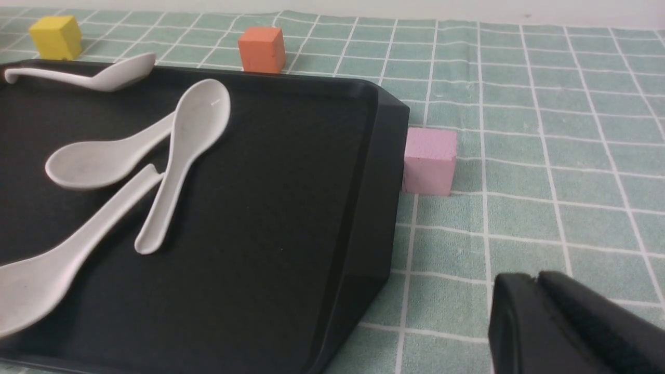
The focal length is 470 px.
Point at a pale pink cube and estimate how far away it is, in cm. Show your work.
Pixel: (429, 160)
Opposite edges: (427, 195), (432, 128)
Apparent size = √((432 - 427)² + (195 - 128)²) = 67 px
True size ≈ 4.8 cm
Depth = focal length · true size / apparent size = 470 · 4.8 / 67 = 33.7 cm
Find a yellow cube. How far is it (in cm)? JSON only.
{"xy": [56, 36], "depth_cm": 48.4}
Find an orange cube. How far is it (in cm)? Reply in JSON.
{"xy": [261, 49], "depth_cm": 44.6}
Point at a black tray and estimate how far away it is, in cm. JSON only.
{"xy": [291, 218], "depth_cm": 32.0}
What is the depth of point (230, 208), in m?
0.331
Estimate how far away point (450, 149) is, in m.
0.322
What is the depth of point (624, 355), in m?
0.083
